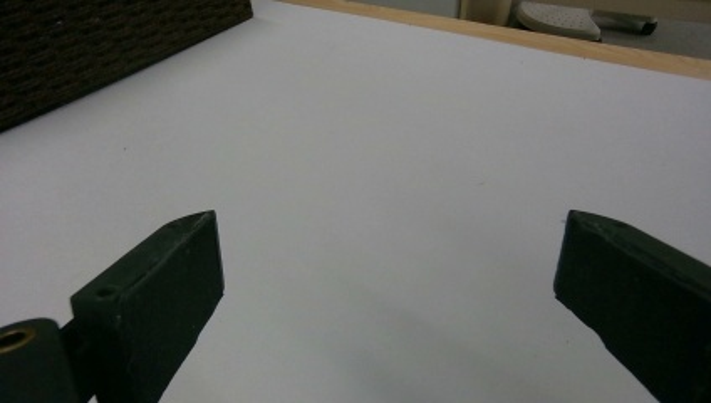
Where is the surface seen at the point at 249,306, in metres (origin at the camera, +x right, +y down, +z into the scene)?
(-0.058, 0.057, 0.198)

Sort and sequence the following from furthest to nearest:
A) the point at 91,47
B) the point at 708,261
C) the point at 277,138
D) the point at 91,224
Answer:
the point at 91,47 → the point at 277,138 → the point at 91,224 → the point at 708,261

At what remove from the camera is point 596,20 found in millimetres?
1628

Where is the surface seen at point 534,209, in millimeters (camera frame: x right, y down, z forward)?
(113, 5, 228)

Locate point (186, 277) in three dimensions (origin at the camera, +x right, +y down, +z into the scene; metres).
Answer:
(-0.034, 0.016, 0.074)

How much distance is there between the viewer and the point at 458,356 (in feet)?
0.556

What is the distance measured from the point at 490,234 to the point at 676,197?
0.122 m

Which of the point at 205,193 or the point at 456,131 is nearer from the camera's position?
the point at 205,193

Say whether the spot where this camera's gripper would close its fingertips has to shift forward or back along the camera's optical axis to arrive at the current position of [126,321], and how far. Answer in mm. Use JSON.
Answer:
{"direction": "back", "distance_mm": 54}

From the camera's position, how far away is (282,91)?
0.359m

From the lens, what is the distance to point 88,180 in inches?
11.32

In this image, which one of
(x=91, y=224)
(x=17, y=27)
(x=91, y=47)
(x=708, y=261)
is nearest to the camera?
(x=708, y=261)

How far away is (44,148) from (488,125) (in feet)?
1.271

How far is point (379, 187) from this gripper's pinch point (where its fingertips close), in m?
0.142

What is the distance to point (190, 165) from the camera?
29.0cm

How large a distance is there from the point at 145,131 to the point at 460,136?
0.277m

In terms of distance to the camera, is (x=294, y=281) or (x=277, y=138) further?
(x=277, y=138)

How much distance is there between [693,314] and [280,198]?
8.73 inches

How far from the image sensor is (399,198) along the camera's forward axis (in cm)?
24.4

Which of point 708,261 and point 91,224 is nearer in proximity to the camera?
point 708,261

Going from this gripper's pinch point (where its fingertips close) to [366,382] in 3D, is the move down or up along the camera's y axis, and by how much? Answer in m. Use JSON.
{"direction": "down", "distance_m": 0.076}

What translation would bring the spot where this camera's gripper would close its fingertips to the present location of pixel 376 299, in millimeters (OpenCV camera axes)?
(3, 46, 82)

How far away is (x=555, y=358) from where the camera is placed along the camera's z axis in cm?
16.5

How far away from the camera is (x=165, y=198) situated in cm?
26.4

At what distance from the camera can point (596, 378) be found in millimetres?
158

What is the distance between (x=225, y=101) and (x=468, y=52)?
0.838 feet

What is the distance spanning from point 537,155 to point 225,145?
24.4 cm
